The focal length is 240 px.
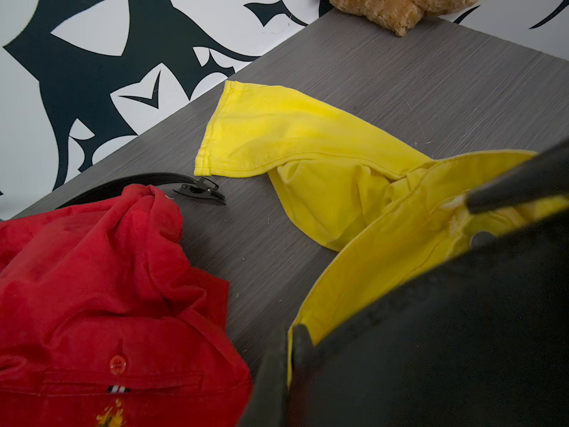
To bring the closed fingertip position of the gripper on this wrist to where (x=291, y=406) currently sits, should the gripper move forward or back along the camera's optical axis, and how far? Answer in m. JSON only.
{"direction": "back", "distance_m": 0.036}

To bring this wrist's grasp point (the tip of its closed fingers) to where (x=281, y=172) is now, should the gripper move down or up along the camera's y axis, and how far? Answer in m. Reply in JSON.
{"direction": "up", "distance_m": 0.099}

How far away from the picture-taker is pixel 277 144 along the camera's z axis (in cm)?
33.9

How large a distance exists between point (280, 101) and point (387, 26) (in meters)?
0.297

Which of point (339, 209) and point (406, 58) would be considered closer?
point (339, 209)

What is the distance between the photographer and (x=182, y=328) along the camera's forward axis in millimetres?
203

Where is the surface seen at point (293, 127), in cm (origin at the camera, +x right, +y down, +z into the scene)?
(1.3, -11.8, 34.6)

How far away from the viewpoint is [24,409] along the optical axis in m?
0.157

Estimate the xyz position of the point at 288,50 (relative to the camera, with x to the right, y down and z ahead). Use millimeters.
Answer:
(10, -338, 516)

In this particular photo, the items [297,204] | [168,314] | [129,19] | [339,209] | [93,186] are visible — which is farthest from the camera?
[93,186]

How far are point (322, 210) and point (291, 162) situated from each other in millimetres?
73

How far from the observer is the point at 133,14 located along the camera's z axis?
0.367 meters

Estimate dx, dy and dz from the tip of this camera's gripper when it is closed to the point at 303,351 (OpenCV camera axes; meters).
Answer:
(0.006, -0.004, -0.015)

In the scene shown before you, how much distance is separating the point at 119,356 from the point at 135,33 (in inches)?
17.49

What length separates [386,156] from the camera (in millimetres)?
295

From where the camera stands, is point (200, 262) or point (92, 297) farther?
point (200, 262)

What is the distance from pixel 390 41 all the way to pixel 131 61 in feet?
1.617

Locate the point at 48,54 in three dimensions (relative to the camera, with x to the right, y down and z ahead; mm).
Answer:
(-339, -213, 336)

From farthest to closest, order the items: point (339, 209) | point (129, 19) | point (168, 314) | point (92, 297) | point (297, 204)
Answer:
point (129, 19) > point (297, 204) > point (339, 209) > point (168, 314) > point (92, 297)

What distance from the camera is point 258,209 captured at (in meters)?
0.343

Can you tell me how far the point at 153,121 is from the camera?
1.551 ft

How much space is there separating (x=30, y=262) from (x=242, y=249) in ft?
0.638

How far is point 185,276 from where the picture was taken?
232 mm

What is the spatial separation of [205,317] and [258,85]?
385 millimetres

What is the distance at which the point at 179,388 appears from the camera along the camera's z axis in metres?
0.185

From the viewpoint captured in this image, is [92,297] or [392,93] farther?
[392,93]

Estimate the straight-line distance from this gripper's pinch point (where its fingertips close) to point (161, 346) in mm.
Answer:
145
